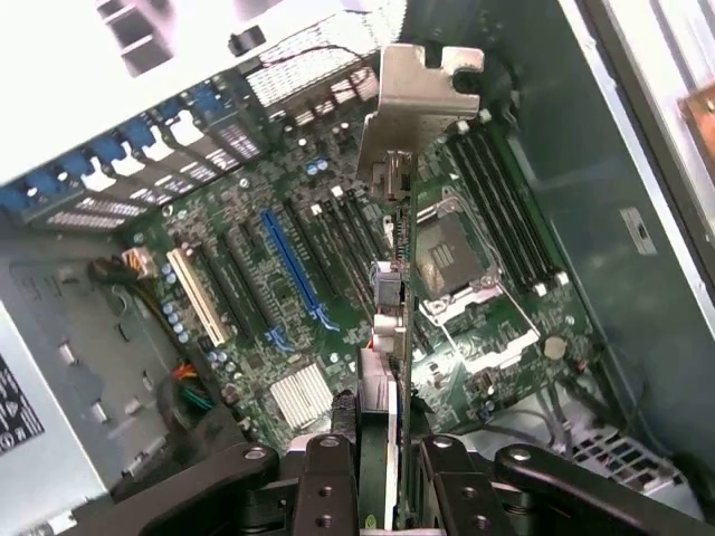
larger camera distance pixel (75, 251) or pixel (608, 431): pixel (608, 431)
foreground pick, pixel (419, 413) vs pixel (592, 323): pixel (419, 413)
camera-to-pixel (288, 346) distance (cm): 37.1
more distant of pixel (428, 39) / pixel (679, 143): pixel (679, 143)
pixel (608, 431) ↔ pixel (679, 143) distance (cm): 26.9
